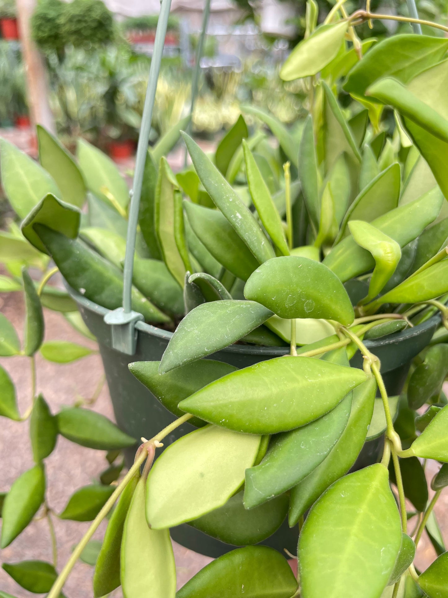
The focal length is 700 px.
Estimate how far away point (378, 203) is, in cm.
40.2
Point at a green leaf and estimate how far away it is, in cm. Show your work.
Pixel: (274, 394)
Opposite edges: (181, 407), (364, 378)
Span in the image = sqrt((364 - 181)^2 + (407 - 378)^2) = 185 px
True span ≈ 8.2 cm
Depth = focal length * true span / span in the image = 700 * 8.2 / 185 = 31.0 cm
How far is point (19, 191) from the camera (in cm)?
43.7
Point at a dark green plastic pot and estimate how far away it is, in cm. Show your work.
Pixel: (157, 418)
Opposite edges: (112, 397), (399, 392)
Span in the image = sqrt((399 - 112)^2 + (397 - 392)^2) = 287 px
True span ≈ 17.3 cm
Depth = focal length * true span / span in the image = 700 * 17.3 / 287 = 42.2 cm
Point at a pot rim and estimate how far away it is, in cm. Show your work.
Pixel: (256, 348)
Opposite edges: (68, 292), (429, 327)
Span in the image = sqrt((429 - 68)^2 + (327 - 292)^2) = 363 px
True span ≈ 19.7 cm
Depth = focal length * true span / span in the image = 700 * 19.7 / 363 = 38.0 cm
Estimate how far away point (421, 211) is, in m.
0.381
